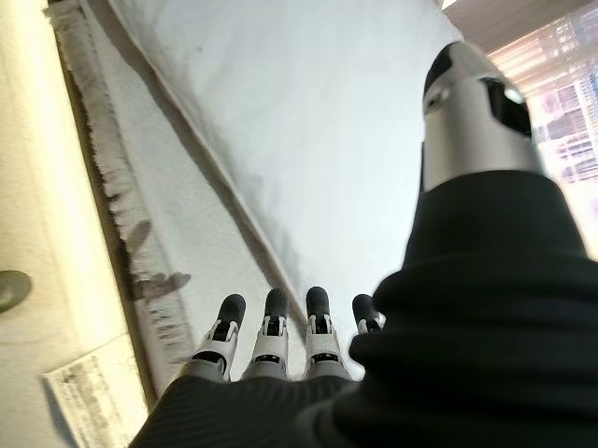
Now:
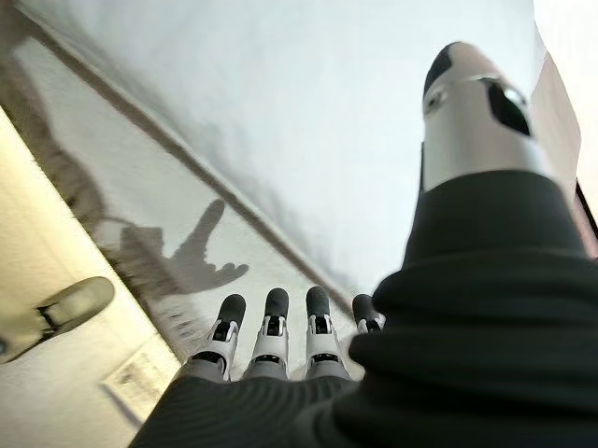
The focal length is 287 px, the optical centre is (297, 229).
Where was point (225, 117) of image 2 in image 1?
[266, 178]
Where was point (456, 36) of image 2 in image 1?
hidden
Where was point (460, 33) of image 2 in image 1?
hidden
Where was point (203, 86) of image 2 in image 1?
[258, 154]
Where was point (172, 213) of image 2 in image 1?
[193, 233]
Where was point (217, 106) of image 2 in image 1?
[262, 170]
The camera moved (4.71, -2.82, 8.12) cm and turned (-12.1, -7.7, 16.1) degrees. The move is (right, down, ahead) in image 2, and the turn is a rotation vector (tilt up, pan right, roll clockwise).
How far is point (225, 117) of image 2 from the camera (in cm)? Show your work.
Same point in image 1: (266, 178)
Lens distortion: small
With the camera's turn undone = (266, 178) rotated by (12.1, 7.7, -16.1) degrees = (281, 119)
Parallax in x = 281 - 225 = 56 px
Pixels from centre = 281 - 297 = -16 px
Depth = (focal length · move right - pixels from centre · move ahead) / parallax = (287 · 4.71 - (-16) · 8.12) / 56 = (1351.77 - (-129.92)) / 56 = 1481.69 / 56 = 26.5 cm
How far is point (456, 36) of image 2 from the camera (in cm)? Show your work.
Same point in image 1: hidden, so can't triangulate
Depth by eye ≈ 40.9 cm
